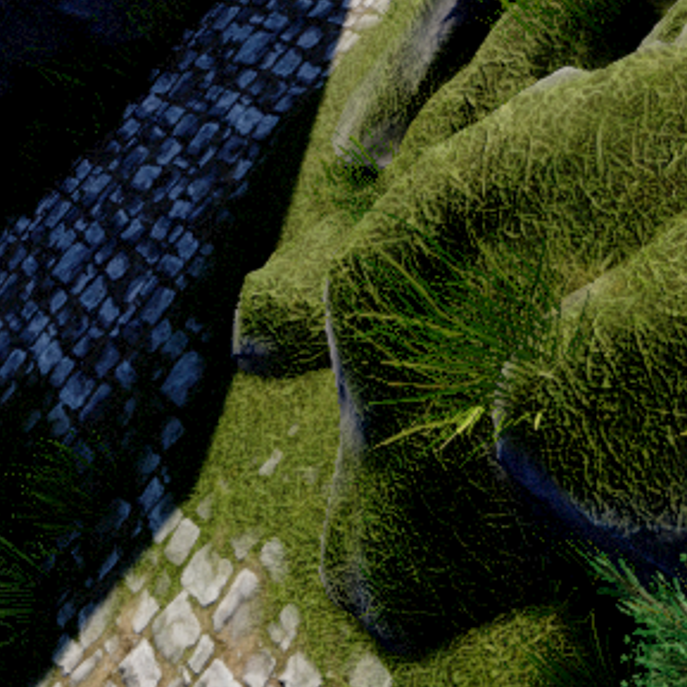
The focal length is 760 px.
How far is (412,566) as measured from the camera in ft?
11.0

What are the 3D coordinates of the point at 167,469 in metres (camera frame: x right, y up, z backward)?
(-1.16, -0.89, -5.53)

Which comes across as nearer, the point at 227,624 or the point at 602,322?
the point at 602,322

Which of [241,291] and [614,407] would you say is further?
[241,291]

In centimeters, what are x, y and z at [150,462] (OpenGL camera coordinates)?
(-130, -87, -571)

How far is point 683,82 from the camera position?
3186mm

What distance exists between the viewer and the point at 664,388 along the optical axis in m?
2.59

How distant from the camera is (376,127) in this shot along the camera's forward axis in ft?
19.2

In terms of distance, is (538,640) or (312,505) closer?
(538,640)

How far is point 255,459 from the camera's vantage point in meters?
4.94

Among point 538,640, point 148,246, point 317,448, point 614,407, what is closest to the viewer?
point 614,407

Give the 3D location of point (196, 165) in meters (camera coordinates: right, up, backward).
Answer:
(-1.27, 1.61, -7.70)

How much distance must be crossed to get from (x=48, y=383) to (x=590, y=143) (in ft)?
17.8

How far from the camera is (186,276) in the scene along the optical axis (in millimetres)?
6799

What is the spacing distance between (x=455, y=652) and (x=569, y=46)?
3.69 m

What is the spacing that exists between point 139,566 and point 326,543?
175 cm

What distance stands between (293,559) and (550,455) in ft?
6.49

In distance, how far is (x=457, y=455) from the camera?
325 centimetres

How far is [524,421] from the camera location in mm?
2812

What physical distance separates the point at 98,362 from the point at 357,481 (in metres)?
3.93

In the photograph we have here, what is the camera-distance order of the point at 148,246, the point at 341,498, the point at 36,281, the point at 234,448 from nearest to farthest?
the point at 341,498 < the point at 234,448 < the point at 148,246 < the point at 36,281

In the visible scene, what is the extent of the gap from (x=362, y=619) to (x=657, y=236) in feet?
7.33

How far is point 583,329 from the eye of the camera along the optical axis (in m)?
2.80
